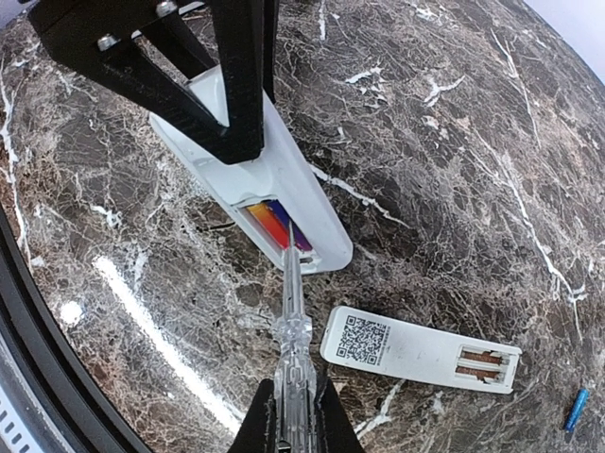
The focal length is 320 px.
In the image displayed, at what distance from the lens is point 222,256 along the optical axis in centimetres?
20.9

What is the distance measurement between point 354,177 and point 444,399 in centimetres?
17.6

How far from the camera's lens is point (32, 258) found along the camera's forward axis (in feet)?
0.646

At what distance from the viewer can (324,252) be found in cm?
17.6

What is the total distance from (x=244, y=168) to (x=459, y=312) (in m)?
0.184

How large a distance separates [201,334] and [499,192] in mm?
258

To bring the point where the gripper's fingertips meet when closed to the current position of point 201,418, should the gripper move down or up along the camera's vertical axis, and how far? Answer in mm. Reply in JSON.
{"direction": "down", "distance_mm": 74}

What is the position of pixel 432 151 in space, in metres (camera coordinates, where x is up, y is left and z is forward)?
(0.061, -0.112, 0.241)

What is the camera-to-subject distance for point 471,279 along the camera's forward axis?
21.6cm

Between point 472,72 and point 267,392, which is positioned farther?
point 472,72

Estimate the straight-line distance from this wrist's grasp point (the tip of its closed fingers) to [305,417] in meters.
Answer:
0.024

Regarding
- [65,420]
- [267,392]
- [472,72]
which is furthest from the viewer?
[472,72]

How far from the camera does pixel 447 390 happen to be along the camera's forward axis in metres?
0.195

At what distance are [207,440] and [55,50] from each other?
0.222m

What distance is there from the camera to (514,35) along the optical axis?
301 millimetres

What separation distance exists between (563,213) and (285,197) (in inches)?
11.17

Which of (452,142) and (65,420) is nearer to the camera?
(65,420)

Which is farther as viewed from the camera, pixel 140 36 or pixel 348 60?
pixel 348 60

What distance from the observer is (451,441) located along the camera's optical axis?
7.28 inches

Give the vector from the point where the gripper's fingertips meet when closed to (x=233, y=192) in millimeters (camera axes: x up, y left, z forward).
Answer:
(67, 26, 46)

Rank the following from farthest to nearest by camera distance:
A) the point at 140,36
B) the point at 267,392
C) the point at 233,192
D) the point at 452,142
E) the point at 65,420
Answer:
the point at 452,142 > the point at 140,36 > the point at 65,420 > the point at 233,192 > the point at 267,392

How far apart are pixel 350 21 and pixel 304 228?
24.1cm

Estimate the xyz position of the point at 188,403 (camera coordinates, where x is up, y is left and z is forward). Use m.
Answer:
(-0.116, 0.069, 0.183)

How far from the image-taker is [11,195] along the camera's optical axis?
0.207 meters

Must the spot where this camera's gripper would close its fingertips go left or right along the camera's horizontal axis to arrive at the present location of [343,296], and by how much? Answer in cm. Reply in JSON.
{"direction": "right", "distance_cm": 3.3}

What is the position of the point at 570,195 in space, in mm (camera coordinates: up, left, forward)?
(32, -282, 245)

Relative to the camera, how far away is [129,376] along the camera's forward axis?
0.184 m
